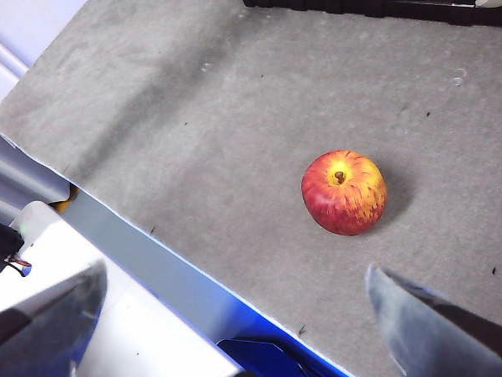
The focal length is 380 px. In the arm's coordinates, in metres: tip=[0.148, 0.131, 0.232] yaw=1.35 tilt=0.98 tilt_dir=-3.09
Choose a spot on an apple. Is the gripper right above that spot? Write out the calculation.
Apple: at (344, 187)
Where the gripper would land: (336, 368)
Offset right in the image: about 0.033 m
Offset up in the image: about 0.126 m
Image right, in the arm's axes = (cos(yaw), sin(yaw)) = (cos(1.35), sin(1.35)) = (0.219, 0.976)
Image up, in the arm's axes = (-sin(yaw), cos(yaw)) = (-0.976, 0.219)
Move = offset right * image right + offset up * image up = 0.033 * (0.219, 0.976) + 0.126 * (-0.976, 0.219) = (-0.116, 0.060) m
Goal = tip + move = (0.148, 0.131) + (-0.116, 0.060) = (0.032, 0.191) m
Length of the move = sqrt((-0.116)^2 + 0.060^2) = 0.131 m
Lined up (within 0.02 m)? 0.131 >= 0.02, so no
